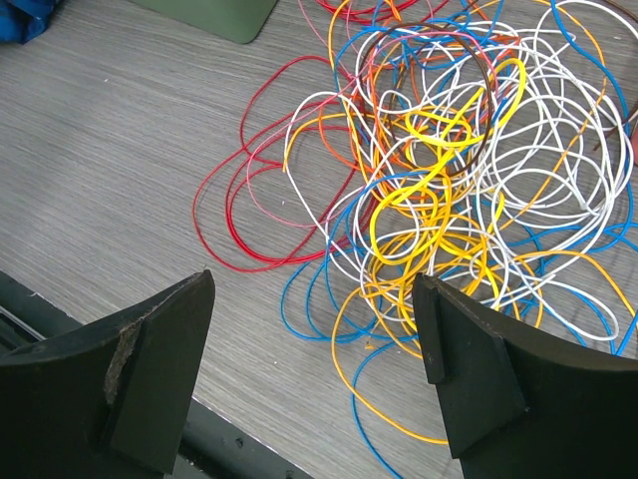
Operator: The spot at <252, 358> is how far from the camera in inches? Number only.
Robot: 11.9
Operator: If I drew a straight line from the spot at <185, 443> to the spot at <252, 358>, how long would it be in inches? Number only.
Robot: 3.8
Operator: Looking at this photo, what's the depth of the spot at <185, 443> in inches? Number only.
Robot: 12.5
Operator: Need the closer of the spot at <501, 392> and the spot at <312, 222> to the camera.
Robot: spot at <501, 392>
